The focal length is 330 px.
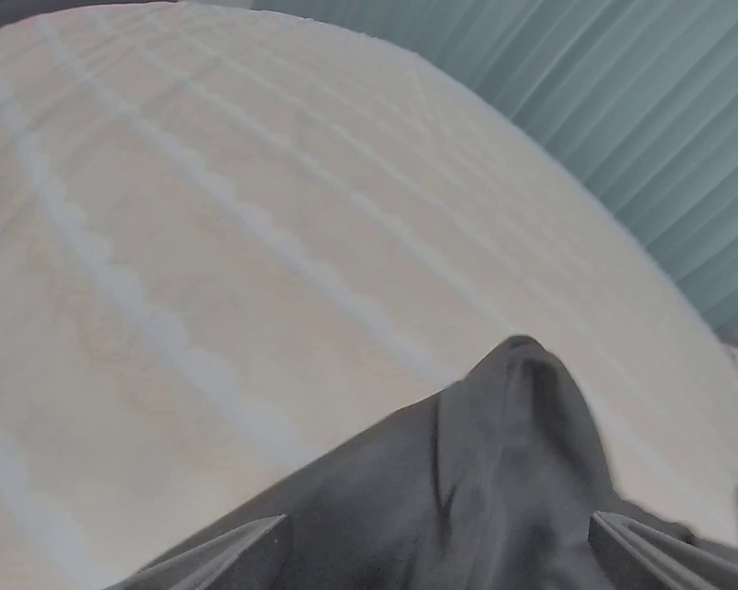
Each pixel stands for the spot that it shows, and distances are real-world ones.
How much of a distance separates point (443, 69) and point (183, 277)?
1.500 meters

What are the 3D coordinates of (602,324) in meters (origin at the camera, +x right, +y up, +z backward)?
(0.229, -0.022, -0.272)

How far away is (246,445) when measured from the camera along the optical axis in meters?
0.099

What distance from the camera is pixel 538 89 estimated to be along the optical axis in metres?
1.069

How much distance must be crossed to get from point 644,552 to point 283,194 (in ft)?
0.734

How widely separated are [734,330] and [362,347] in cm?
178.1

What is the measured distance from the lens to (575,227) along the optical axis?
457 millimetres

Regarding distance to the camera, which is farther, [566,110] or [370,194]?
[566,110]

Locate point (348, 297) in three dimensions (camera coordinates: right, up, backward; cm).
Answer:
(-1.0, -0.1, -16.1)

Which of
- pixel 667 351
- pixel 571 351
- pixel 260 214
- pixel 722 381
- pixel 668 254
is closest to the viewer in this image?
pixel 260 214

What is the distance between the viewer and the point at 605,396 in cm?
19.6

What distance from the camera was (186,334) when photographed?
118 millimetres

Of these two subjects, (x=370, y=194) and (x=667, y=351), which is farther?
(x=667, y=351)

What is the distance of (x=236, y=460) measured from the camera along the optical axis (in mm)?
95

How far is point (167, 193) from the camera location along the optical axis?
0.163 metres

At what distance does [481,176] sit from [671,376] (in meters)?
0.352

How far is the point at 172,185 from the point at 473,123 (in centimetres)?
57.0

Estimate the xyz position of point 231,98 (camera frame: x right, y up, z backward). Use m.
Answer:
(-0.120, 0.168, -0.260)

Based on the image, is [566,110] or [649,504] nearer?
[649,504]

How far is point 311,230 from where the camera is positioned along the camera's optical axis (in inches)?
7.20

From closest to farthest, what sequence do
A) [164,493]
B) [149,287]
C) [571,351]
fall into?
[164,493]
[149,287]
[571,351]

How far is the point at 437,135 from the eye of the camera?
410 mm

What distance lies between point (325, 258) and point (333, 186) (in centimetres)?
7.3
